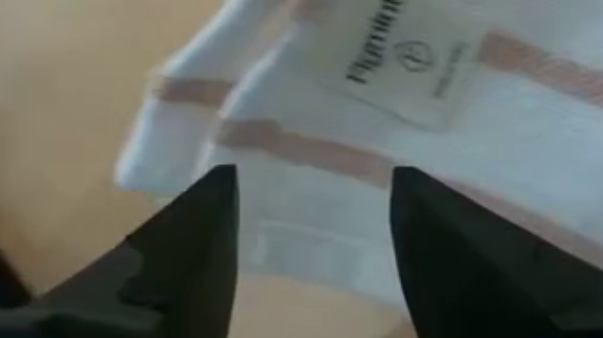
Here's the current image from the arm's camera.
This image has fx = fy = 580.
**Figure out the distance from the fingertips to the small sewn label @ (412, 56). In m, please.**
0.045

